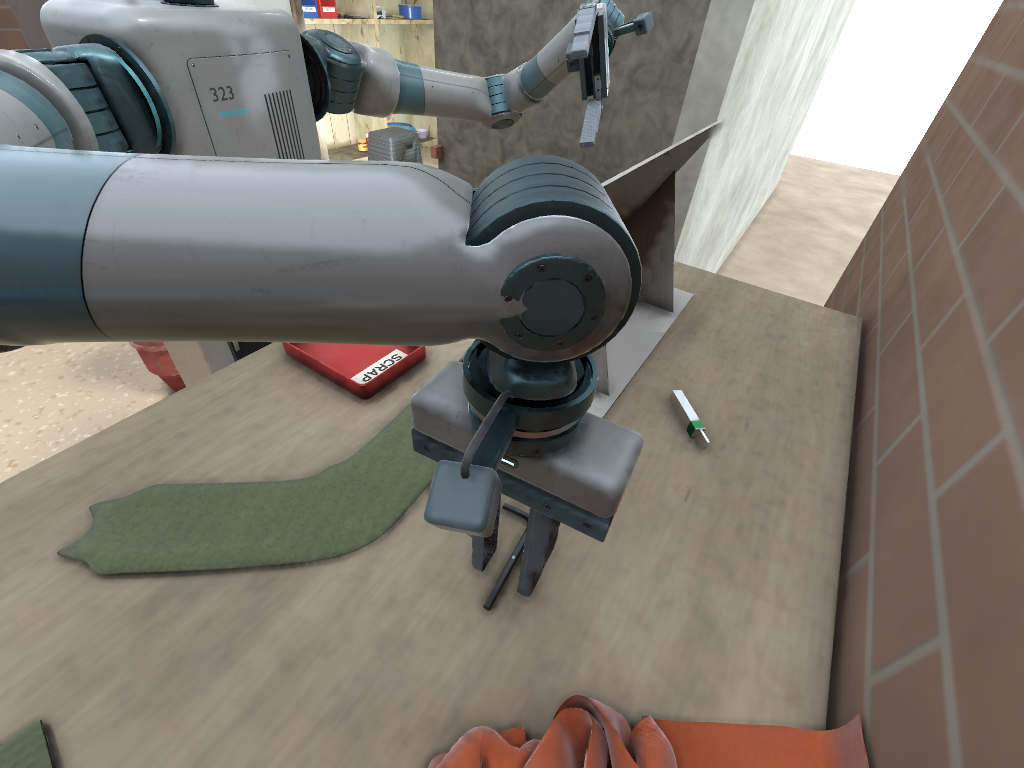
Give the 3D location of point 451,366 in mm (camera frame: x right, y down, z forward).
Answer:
(-38, -11, 285)

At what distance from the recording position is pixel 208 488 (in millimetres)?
428

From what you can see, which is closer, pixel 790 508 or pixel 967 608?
pixel 967 608

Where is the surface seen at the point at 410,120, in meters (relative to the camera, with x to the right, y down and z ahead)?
(-1.044, -2.710, 4.711)

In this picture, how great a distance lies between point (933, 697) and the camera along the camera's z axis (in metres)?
0.248

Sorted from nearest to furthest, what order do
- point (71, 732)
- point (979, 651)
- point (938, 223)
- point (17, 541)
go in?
point (979, 651) → point (71, 732) → point (17, 541) → point (938, 223)

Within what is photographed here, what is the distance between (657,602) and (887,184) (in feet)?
20.115

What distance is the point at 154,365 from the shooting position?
160.6cm

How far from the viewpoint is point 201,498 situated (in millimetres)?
420

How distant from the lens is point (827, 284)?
9.275 feet

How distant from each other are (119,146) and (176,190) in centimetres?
55.9

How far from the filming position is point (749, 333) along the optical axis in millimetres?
709

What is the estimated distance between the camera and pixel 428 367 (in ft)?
1.945

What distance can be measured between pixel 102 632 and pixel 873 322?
98.5 cm

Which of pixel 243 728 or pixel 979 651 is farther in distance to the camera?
pixel 243 728

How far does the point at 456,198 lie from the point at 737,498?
42.9cm

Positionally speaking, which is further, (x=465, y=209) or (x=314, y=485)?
(x=314, y=485)

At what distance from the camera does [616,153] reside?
1415mm

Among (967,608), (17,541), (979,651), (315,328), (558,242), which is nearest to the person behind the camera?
(558,242)

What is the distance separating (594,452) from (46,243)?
0.232 m

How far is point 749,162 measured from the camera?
6.915ft

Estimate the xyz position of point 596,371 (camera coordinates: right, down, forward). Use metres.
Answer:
(0.043, -0.006, 0.234)

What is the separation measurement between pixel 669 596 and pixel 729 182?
191.6 cm
